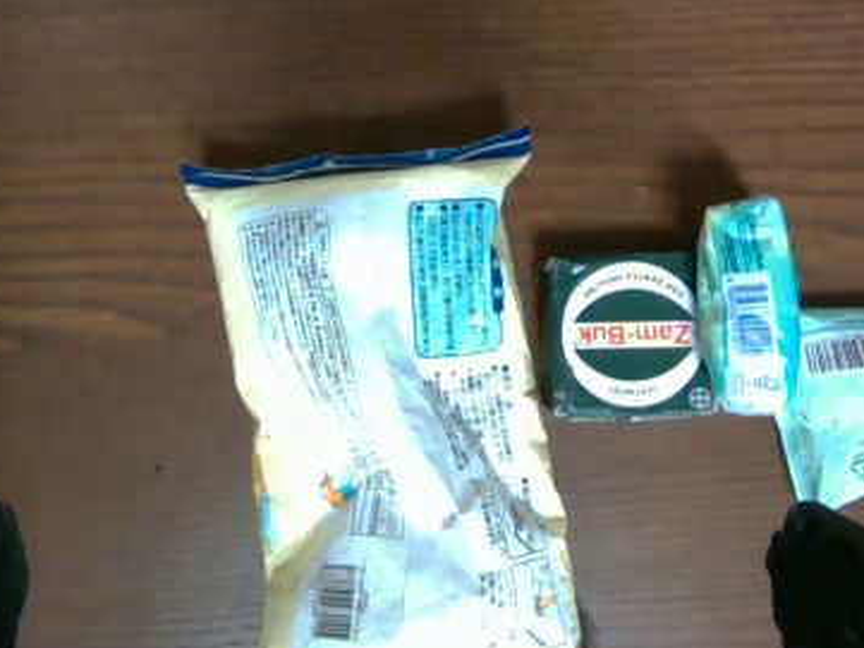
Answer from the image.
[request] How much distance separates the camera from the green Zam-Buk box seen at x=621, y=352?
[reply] That's 29.6 cm.
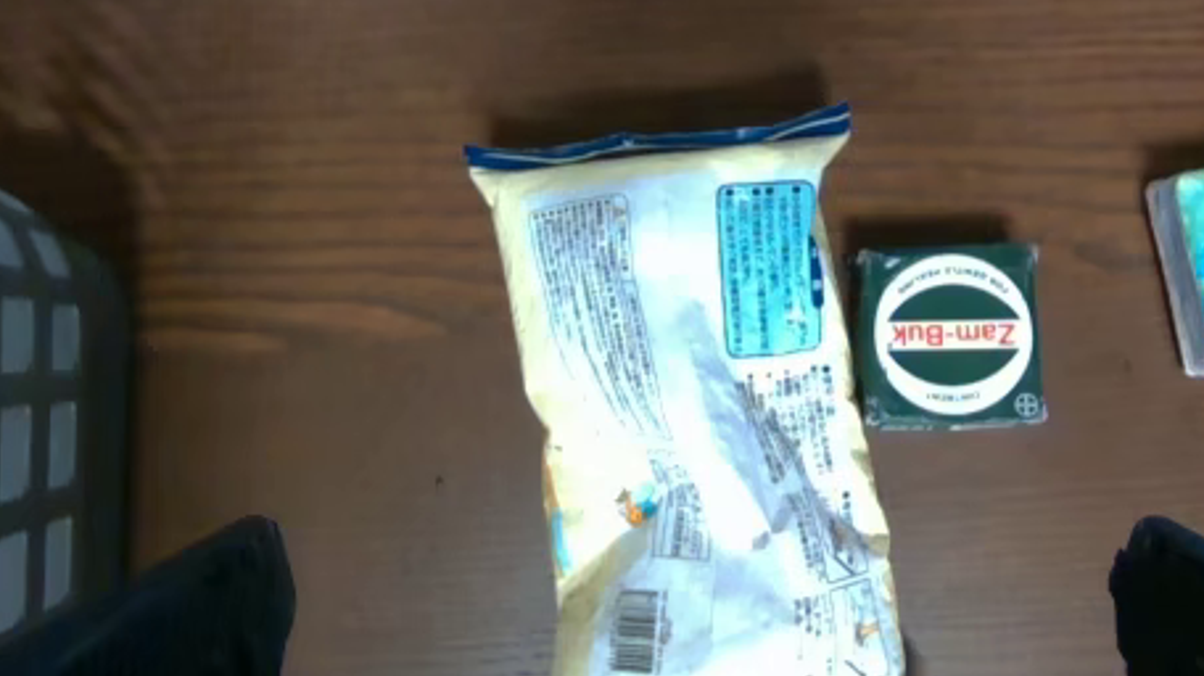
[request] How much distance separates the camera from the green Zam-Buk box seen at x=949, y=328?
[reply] That's 29.8 cm.
